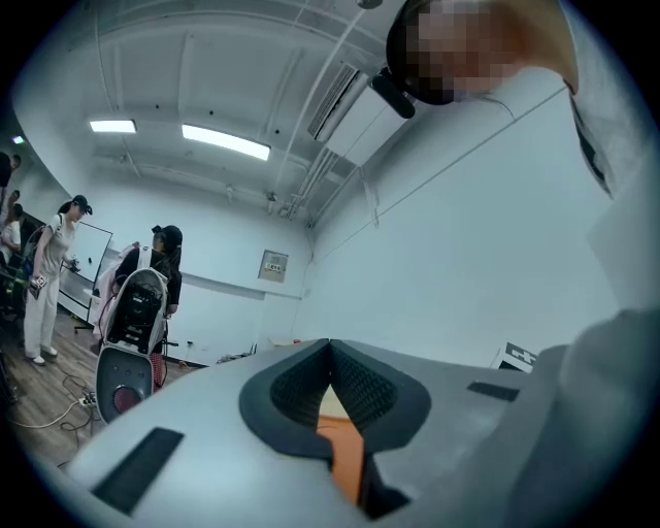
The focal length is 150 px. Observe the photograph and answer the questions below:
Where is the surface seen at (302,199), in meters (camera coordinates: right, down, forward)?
(-0.503, -1.189, 2.744)

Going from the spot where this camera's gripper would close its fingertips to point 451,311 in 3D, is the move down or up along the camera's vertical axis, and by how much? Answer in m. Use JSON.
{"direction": "down", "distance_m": 0.228}

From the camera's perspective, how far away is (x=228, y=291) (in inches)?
94.28

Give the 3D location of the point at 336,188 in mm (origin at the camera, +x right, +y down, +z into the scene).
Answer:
(121, -1332, 2588)

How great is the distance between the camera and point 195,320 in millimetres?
2021

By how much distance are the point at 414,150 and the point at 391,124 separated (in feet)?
1.170

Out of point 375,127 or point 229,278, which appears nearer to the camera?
point 375,127

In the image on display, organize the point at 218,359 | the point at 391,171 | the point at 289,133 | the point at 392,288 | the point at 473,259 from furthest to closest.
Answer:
1. the point at 218,359
2. the point at 289,133
3. the point at 391,171
4. the point at 392,288
5. the point at 473,259

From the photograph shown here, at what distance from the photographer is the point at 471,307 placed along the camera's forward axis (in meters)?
0.653

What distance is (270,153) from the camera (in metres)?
2.015

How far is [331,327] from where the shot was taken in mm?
1832

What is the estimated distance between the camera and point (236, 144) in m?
1.442

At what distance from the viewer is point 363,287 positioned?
60.08 inches

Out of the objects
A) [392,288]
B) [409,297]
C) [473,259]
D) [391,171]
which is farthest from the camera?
[391,171]

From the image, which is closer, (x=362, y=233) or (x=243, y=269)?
(x=362, y=233)

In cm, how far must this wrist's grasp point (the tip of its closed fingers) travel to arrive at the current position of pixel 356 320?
148.8

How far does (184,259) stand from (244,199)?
5.191ft

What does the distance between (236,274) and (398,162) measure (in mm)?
2873

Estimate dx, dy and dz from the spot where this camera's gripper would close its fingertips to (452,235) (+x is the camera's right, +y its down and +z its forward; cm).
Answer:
(78.1, -23.4, 73.8)

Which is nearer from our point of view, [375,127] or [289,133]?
[375,127]

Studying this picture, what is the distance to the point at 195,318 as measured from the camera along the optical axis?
202.7 centimetres

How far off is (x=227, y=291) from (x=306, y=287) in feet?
4.644

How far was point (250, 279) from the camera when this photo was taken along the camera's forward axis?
253.5 cm

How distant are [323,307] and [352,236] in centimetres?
105.8

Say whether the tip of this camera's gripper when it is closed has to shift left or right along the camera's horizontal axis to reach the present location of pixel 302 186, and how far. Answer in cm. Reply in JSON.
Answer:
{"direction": "left", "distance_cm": 45.8}

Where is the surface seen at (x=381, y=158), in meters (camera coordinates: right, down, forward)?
(0.676, -1.393, 1.775)

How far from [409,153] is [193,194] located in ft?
11.816
